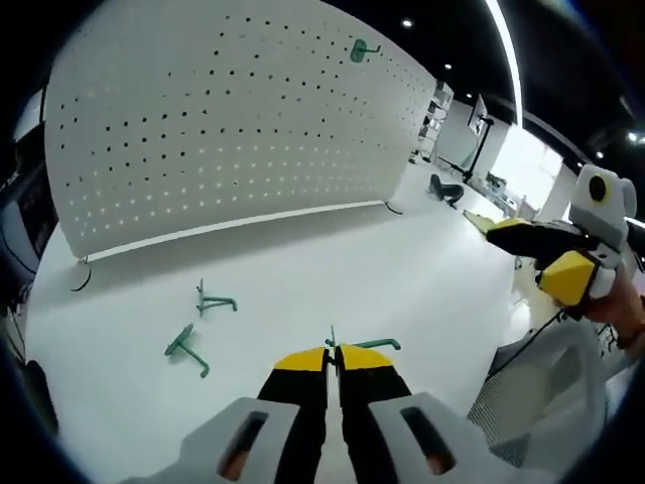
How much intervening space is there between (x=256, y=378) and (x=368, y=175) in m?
0.43

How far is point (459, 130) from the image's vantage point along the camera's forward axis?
3.83 metres

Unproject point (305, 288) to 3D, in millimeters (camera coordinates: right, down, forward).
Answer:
(-28, 53, 265)

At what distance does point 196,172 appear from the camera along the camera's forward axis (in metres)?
0.23

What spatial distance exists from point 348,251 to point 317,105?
237mm

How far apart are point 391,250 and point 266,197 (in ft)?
0.79

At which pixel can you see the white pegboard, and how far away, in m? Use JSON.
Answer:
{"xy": [221, 122], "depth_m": 0.206}

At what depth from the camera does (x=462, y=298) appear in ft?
1.07

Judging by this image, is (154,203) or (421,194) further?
(421,194)

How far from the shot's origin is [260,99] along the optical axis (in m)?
0.21

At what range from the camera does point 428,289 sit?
0.32 m

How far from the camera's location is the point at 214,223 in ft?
0.97

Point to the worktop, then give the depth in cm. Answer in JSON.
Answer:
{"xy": [423, 273], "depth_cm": 35.4}

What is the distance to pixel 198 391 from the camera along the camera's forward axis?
5.14 inches

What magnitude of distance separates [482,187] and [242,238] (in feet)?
11.21

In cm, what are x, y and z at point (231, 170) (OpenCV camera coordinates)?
(-13.4, -10.5, 26.1)

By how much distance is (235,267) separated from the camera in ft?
0.84

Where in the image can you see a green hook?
[364,345]

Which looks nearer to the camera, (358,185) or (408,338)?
(408,338)

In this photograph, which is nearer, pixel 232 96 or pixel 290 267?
pixel 232 96
